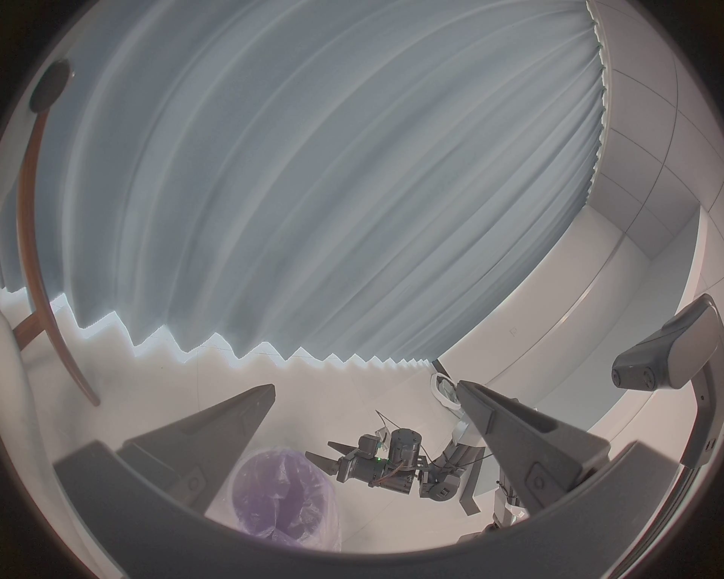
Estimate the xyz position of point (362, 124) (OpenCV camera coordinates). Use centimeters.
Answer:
(0.2, -36.5, 35.0)

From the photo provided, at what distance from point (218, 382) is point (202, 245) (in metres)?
0.468

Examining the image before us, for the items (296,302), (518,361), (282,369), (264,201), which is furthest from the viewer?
(518,361)

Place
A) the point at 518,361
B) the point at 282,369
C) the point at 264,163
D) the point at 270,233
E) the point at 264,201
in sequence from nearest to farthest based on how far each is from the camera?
the point at 264,163, the point at 264,201, the point at 270,233, the point at 282,369, the point at 518,361

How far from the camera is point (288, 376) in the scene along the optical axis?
30.80 inches

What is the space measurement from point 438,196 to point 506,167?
338mm

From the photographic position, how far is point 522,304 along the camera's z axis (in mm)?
1673

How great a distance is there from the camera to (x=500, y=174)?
1.854 feet

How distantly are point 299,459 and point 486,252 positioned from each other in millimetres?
1112

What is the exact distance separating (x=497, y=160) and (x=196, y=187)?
879 millimetres

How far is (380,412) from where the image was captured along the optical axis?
1.000 m

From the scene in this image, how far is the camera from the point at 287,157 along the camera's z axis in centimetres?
29.8

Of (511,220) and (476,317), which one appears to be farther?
(476,317)

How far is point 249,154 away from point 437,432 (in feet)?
5.845

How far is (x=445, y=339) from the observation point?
167.2cm

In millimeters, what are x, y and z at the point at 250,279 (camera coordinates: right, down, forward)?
(-327, -30, 526)

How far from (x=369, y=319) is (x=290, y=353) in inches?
15.03

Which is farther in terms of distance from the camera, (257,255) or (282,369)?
(282,369)

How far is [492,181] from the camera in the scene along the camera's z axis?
57.6 cm

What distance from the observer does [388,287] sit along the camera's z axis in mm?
785

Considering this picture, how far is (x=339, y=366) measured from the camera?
1.065m

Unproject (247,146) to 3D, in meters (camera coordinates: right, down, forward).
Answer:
(-0.226, -0.285, 0.298)

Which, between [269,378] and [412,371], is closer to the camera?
[269,378]
